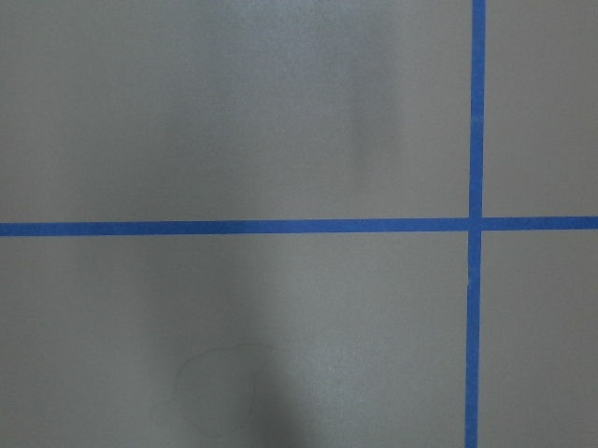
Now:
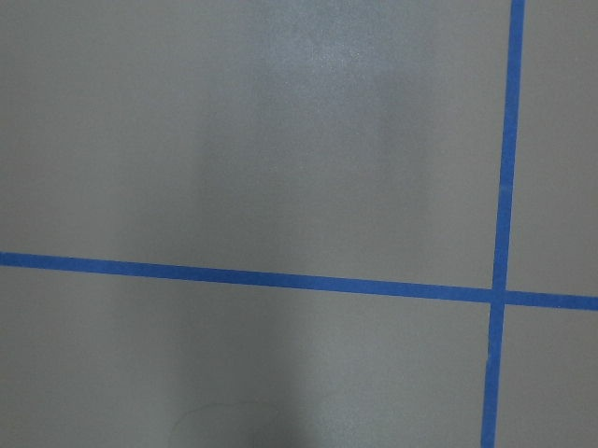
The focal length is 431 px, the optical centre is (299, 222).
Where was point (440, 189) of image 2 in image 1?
[414, 124]
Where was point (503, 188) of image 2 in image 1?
[474, 118]
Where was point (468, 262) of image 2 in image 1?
[445, 194]
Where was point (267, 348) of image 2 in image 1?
[259, 292]
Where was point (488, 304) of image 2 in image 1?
[466, 232]
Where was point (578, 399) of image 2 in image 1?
[554, 313]
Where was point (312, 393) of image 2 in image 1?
[306, 330]
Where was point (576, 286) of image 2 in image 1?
[547, 207]
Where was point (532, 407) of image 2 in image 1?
[511, 324]
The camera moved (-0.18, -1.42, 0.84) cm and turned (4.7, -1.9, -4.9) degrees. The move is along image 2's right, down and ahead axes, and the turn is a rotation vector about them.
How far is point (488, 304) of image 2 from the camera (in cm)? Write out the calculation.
In image 1: (466, 232)
Lens distortion: small
Without the rotation = (466, 232) rotated by (-4.7, 1.9, 4.9) degrees = (481, 283)
Disparity in y = 283 - 304 = -21 px
Pixels from centre = 283 - 222 = 61 px
Depth = (focal length * move down - pixels from centre * move ahead) / disparity = (431 * (-1.42) - 61 * 0.84) / (-21) = (-612.02 - 51.24) / (-21) = -663.26 / (-21) = 31.6 cm
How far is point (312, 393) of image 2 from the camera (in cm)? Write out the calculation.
In image 1: (306, 330)
Lens distortion: small
Without the rotation = (306, 330) rotated by (-4.7, 1.9, 4.9) degrees = (310, 369)
Disparity in y = 369 - 393 = -24 px
Pixels from centre = 369 - 222 = 147 px
Depth = (focal length * move down - pixels from centre * move ahead) / disparity = (431 * (-1.42) - 147 * 0.84) / (-24) = (-612.02 - 123.48) / (-24) = -735.5 / (-24) = 30.6 cm
